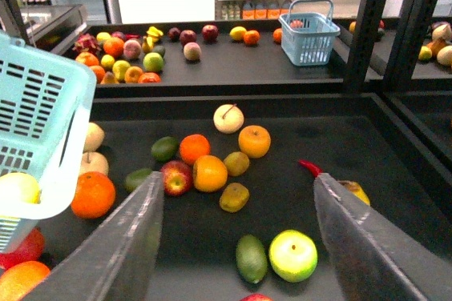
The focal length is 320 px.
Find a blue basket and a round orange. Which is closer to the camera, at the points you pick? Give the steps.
Blue basket: at (307, 44), depth ~ 131.2 cm
Round orange: at (208, 169), depth ~ 73.5 cm
Depths: 73.5 < 131.2
Closer: round orange
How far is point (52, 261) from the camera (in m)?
0.61
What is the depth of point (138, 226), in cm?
7.6
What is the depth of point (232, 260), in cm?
60.6
